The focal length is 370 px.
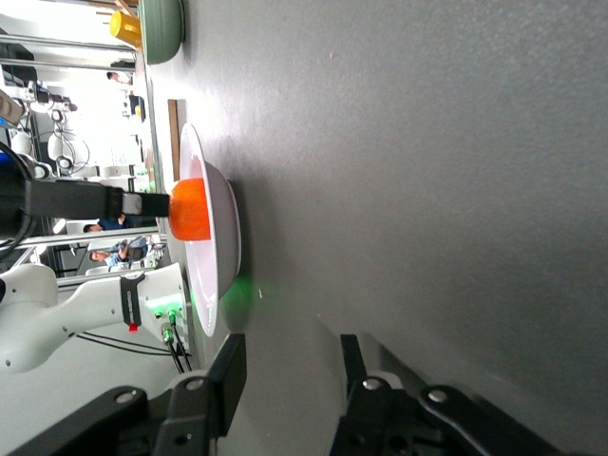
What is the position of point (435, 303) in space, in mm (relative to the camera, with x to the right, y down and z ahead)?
(42, 24, 120)

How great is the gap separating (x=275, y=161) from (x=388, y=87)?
121 mm

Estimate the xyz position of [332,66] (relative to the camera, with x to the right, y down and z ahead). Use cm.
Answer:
(1.1, -7.4, 16.7)

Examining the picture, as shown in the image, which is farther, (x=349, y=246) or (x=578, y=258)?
(x=349, y=246)

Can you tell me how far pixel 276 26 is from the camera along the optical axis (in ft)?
0.724

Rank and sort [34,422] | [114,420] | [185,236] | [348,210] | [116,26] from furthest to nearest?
[116,26]
[34,422]
[185,236]
[348,210]
[114,420]

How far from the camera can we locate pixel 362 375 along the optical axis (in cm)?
12.4

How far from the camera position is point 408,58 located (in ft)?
0.396

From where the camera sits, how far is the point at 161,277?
90.0cm

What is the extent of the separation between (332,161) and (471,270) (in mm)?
89

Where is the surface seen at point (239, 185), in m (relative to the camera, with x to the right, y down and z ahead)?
(-0.061, -0.040, 0.333)

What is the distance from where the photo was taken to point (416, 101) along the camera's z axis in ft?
0.393

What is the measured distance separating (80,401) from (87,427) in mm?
966

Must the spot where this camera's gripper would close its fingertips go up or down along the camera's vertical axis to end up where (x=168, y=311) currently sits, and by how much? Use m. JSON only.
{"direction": "down", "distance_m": 0.134}

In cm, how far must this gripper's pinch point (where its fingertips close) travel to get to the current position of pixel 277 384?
13.3

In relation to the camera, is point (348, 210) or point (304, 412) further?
point (304, 412)

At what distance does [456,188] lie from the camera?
0.108 m

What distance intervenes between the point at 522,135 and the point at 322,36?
11.6 cm

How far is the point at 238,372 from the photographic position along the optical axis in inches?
5.79

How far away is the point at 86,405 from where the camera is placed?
109 mm

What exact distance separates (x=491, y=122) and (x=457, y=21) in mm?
32

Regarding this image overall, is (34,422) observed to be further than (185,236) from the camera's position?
Yes

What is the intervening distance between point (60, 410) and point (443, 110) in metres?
1.050

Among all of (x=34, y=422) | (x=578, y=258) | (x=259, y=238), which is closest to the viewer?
(x=578, y=258)

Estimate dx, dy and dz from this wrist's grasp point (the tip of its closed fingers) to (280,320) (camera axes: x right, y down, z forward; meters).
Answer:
(-0.008, 0.005, 0.098)

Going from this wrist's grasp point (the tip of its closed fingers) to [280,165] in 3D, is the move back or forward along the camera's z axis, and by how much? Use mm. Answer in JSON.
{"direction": "forward", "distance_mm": 72}

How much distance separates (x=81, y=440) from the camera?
0.093 meters
